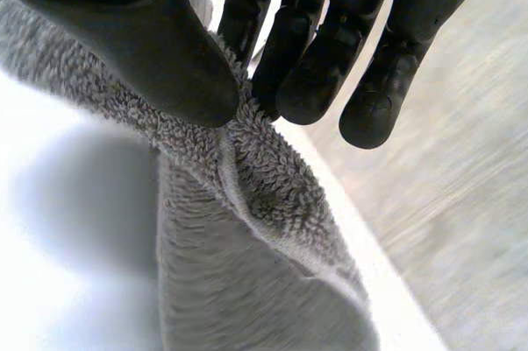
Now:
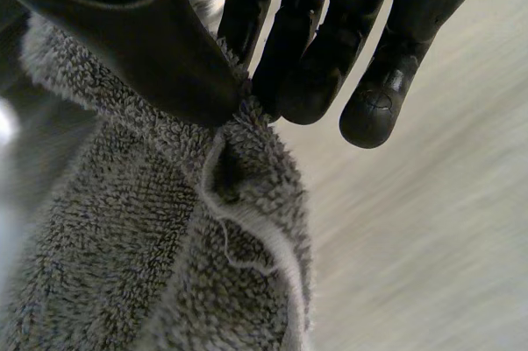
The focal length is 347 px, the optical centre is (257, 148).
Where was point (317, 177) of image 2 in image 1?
[441, 135]
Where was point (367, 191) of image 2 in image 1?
[504, 149]
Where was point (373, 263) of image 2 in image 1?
[511, 230]
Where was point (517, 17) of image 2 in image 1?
out of view
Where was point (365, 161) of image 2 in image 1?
[503, 115]
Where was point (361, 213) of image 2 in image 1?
[497, 173]
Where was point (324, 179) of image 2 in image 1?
[450, 137]
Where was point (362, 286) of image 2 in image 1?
[497, 254]
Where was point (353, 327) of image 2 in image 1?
[484, 297]
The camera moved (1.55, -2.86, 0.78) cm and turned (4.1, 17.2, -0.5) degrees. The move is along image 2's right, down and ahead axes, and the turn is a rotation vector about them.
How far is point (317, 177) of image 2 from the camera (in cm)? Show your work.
Same point in image 1: (441, 135)
Lens distortion: small
Corrected for the turn = (441, 135) rotated by (-4.1, -17.2, 0.5) degrees = (323, 161)
Shift in y = 161 − 177 = -16 px
Pixels from centre = 161 − 148 = 13 px
Depth = (focal length × move down − pixels from centre × move ahead) / shift = (347 × (-2.86) − 13 × 0.78) / (-16) = (-992.42 − 10.14) / (-16) = -1002.56 / (-16) = 62.7 cm
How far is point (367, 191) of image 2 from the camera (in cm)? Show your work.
Same point in image 1: (504, 149)
Lens distortion: small
Corrected for the turn = (504, 149) rotated by (-4.1, -17.2, 0.5) degrees = (372, 174)
Shift in y = 174 − 191 = -17 px
Pixels from centre = 174 − 148 = 26 px
Depth = (focal length × move down − pixels from centre × move ahead) / shift = (347 × (-2.86) − 26 × 0.78) / (-17) = (-992.42 − 20.28) / (-17) = -1012.7 / (-17) = 59.6 cm
